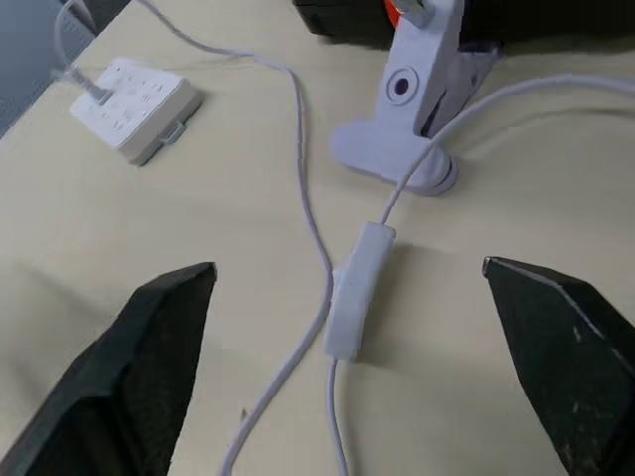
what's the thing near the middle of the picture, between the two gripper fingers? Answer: it's a long white plastic piece on a cable that looks like an inline switch.
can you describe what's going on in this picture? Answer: two dark gripper fingers reach in from the sides over a pale cream tabletop. white cables run across it, one with a long white inline piece on it, and there's a white power strip and a white clamp-like stand further back. part of a black object with a bit of orange-red shows at the top edge.
What distance separates the switch at (358, 291) from the camera, in mm? A rough figure will do. Digits only. Answer: 165
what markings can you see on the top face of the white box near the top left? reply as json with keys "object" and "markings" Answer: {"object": "white box near the top left", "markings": "small dark holes or slots"}
Give me the depth of the spot at pixel (341, 137). Report lengths in mm. A rough figure will do. Digits only. Answer: 227
Is the spot at pixel (364, 32) less than 600 millimetres from the camera? (Y/N) Answer: Y.
the spot at pixel (155, 204) further than 700 millimetres from cam
(Y/N) Answer: N.
